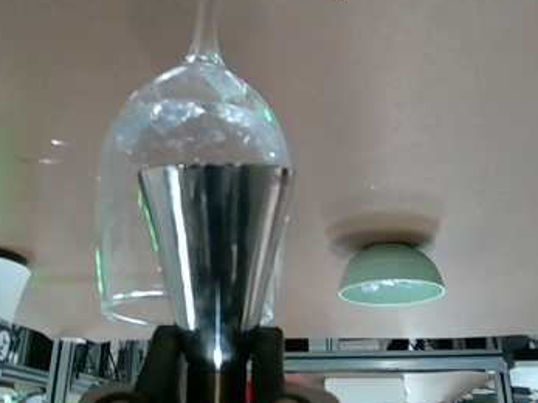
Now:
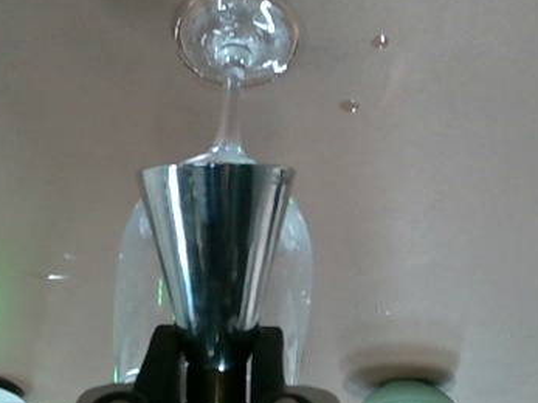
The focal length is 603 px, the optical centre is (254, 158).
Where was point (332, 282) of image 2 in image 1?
[318, 161]
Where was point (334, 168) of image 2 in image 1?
[319, 55]
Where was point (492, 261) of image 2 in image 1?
[476, 139]
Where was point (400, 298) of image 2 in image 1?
[385, 173]
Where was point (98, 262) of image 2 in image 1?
[86, 147]
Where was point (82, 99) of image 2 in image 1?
out of view
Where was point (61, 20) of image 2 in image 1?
out of view
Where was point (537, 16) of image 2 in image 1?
out of view
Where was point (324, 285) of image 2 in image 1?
[311, 164]
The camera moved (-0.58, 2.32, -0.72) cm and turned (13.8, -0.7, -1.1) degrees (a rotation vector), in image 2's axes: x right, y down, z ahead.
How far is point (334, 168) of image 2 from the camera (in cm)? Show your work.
Match in image 1: (319, 55)
Lens distortion: small
Corrected for the turn = (319, 55) rotated by (-13.8, 0.7, 1.1) degrees = (326, 203)
Disparity in y = 203 − 168 = 35 px
Pixels from centre = 203 − 158 = 45 px
Depth = (focal length × move down − pixels from centre × move ahead) / disparity = (603 × 2.32 − 45 × (-0.72)) / 35 = (1398.96 − (-32.4)) / 35 = 1431.36 / 35 = 40.9 cm
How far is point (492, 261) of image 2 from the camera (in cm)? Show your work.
Match in image 1: (476, 139)
Lens distortion: small
Corrected for the turn = (476, 139) rotated by (-13.8, 0.7, 1.1) degrees = (489, 291)
Disparity in y = 291 − 261 = 30 px
Pixels from centre = 291 − 158 = 133 px
Depth = (focal length × move down − pixels from centre × move ahead) / disparity = (603 × 2.32 − 133 × (-0.72)) / 30 = (1398.96 − (-95.76)) / 30 = 1494.72 / 30 = 49.8 cm
